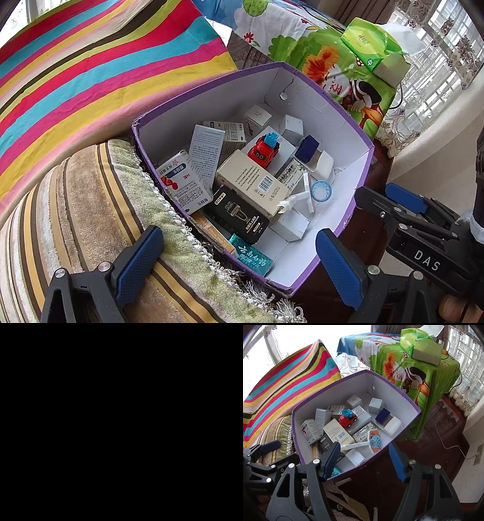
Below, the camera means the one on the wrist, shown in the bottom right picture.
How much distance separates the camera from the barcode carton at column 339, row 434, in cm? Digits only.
25.0
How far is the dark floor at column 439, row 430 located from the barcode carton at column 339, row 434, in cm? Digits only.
105.5
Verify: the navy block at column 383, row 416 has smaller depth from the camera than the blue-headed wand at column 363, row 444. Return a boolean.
false
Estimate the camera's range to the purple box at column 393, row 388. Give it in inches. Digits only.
10.1
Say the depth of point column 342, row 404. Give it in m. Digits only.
0.365
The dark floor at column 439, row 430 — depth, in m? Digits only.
0.791
